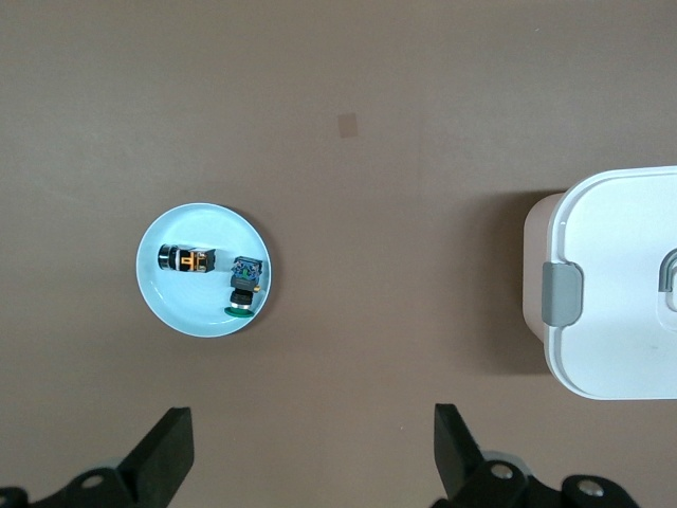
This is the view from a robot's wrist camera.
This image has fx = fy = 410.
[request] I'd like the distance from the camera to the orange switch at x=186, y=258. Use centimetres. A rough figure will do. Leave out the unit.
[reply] 53
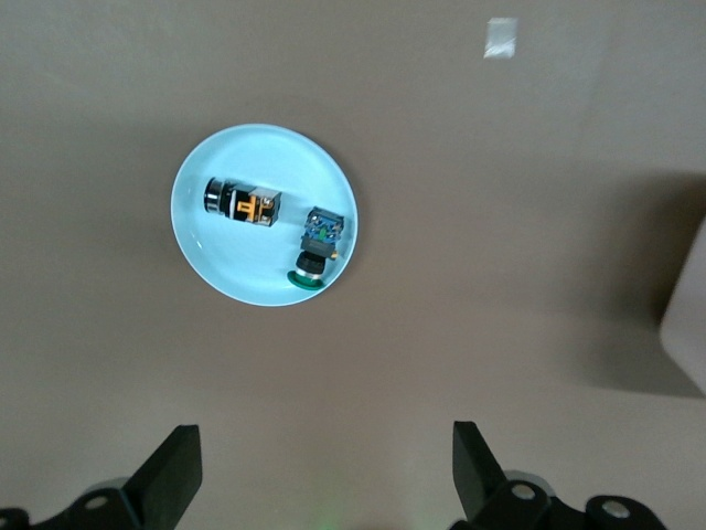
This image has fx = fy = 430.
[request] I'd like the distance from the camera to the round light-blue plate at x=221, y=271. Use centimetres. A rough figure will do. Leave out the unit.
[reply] 45
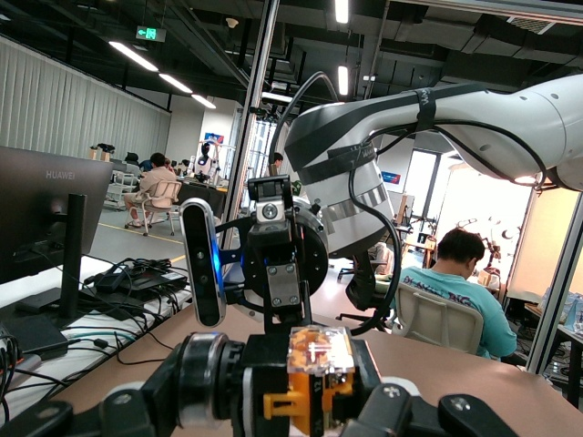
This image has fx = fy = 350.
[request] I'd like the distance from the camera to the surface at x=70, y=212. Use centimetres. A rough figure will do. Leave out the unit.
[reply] 92
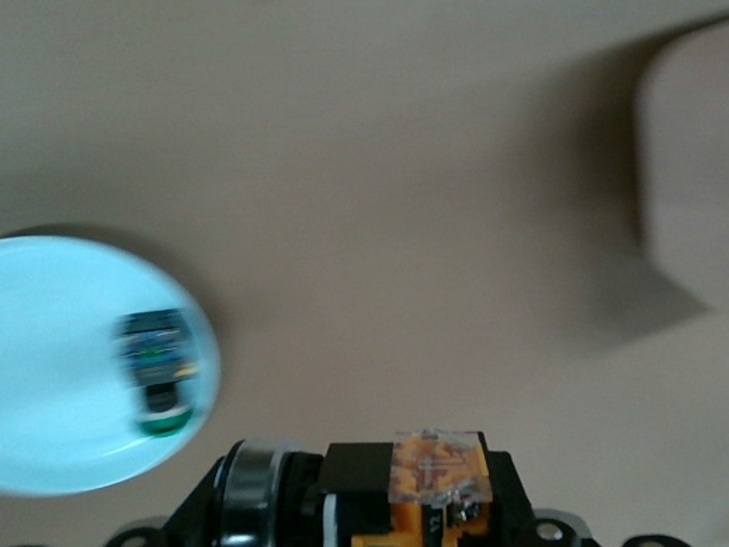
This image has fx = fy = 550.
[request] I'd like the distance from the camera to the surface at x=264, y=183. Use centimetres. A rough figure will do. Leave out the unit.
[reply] 35
